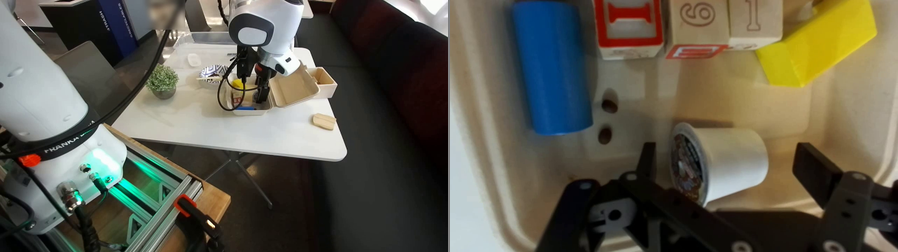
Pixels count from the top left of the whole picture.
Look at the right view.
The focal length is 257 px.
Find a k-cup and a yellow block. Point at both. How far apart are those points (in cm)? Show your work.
K-cup: at (730, 161), depth ≈ 13.0 cm
Yellow block: at (817, 45), depth ≈ 14.5 cm
Gap across the image ≈ 8.2 cm
Depth gap = 14.5 - 13.0 = 1.5 cm
Straight-line distance = √(gap across the image² + depth gap²) = √(8.2² + 1.5²) = 8.3 cm
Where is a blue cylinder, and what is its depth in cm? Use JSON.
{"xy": [552, 70], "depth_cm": 12.2}
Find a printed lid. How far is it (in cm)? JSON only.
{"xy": [687, 164], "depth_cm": 13.5}
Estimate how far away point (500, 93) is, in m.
0.115
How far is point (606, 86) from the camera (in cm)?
15.1
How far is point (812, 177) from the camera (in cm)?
13.8
